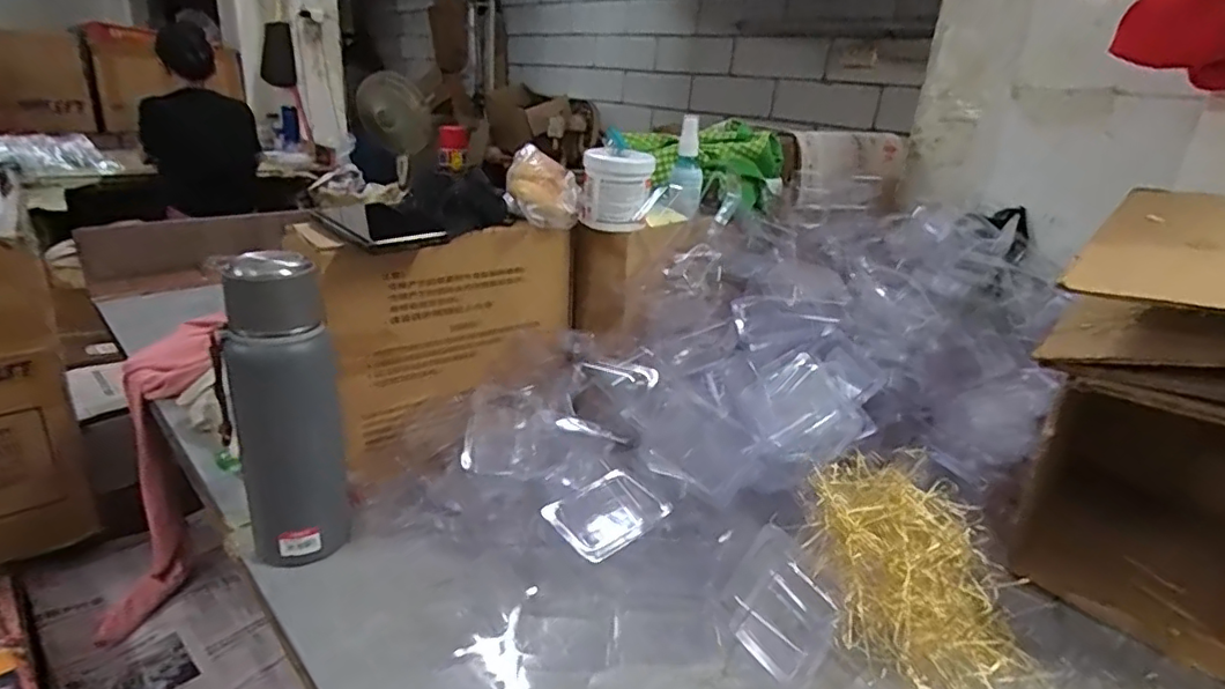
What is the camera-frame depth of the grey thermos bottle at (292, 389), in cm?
57.1
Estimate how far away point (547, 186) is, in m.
0.656
